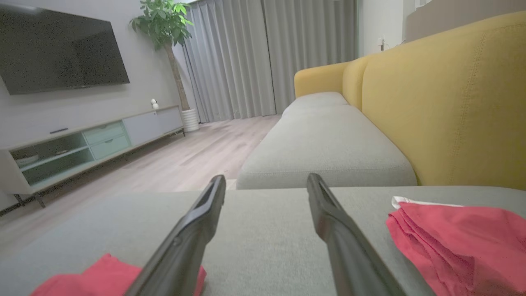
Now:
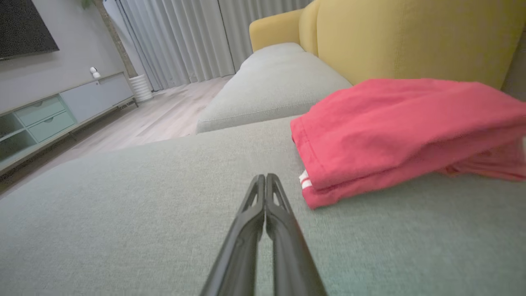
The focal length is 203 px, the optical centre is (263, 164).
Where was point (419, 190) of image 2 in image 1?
out of view
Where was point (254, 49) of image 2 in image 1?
[297, 95]
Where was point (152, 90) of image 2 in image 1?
[199, 122]
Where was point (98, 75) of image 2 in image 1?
[157, 105]
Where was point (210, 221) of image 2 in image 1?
out of view
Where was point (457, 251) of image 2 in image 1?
out of view
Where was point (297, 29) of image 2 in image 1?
[341, 80]
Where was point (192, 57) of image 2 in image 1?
[238, 97]
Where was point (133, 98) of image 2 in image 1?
[182, 128]
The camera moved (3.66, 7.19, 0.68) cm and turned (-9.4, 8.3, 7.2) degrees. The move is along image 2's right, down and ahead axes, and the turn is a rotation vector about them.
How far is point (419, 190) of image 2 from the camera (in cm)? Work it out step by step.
In image 1: out of view, so can't triangulate
Estimated depth ≈ 19.6 cm
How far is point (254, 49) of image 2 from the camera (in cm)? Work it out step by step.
In image 1: (297, 95)
Lens distortion: small
With the camera's turn undone = (297, 95) rotated by (9.4, -8.3, -7.2) degrees = (257, 54)
Parallax in y = 54 - 49 = 5 px, too small to triangulate
Estimated depth ≈ 264.7 cm
